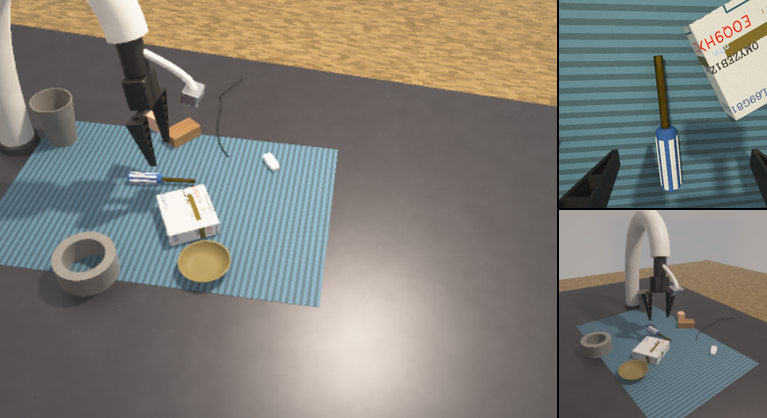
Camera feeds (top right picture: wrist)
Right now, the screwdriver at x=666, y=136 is seven centimetres from the gripper tips.
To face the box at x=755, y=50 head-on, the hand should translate six centimetres right and six centimetres up.
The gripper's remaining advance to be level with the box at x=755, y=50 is eight centimetres.
